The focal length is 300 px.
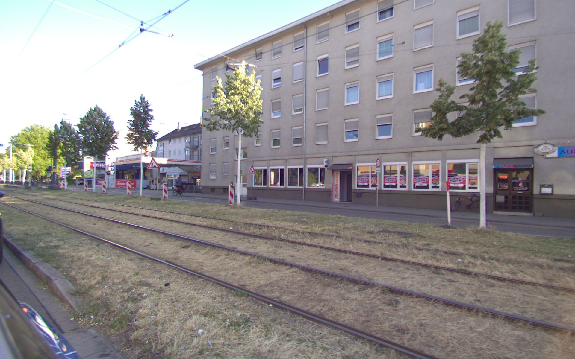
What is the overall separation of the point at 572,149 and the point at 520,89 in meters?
10.0

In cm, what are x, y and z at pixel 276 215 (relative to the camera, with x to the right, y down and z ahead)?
(-27, 140, 1173)

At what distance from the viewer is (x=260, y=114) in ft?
46.6

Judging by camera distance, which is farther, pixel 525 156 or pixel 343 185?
pixel 343 185

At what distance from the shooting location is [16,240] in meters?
6.11

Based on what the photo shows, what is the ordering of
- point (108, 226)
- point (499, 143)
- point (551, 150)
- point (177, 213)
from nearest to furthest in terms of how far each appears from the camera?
point (108, 226) → point (177, 213) → point (551, 150) → point (499, 143)

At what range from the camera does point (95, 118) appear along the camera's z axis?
27.8m

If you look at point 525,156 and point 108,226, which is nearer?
point 108,226

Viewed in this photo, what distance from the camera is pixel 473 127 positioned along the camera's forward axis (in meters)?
8.94

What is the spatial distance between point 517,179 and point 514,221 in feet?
14.2

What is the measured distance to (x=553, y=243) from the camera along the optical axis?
672 centimetres

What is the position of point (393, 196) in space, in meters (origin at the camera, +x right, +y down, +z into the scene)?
(7.43, 1.19, 20.18)

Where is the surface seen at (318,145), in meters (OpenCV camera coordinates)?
(2.87, -2.61, 24.05)

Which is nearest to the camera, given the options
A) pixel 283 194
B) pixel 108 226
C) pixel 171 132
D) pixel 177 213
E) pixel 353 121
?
pixel 108 226

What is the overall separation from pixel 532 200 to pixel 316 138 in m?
14.1

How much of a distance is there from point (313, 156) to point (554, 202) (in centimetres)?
1489

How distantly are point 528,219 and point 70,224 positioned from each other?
18.0 metres

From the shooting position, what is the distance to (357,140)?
71.8 ft

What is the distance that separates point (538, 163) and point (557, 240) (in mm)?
10885

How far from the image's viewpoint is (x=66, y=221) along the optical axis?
984cm

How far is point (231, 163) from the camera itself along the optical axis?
3104 centimetres

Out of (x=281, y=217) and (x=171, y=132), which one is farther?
(x=171, y=132)

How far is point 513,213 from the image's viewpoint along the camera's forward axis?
15.4 metres
